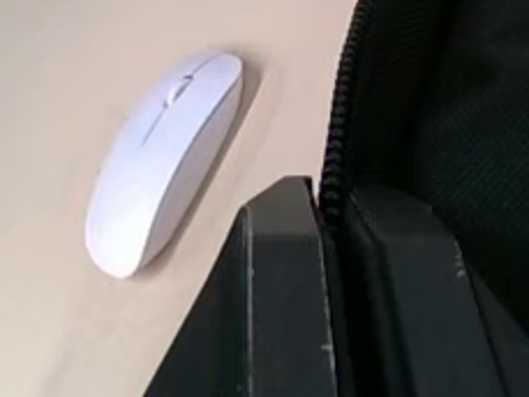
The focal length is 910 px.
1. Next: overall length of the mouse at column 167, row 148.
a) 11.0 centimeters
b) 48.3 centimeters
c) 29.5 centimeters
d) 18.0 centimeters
a
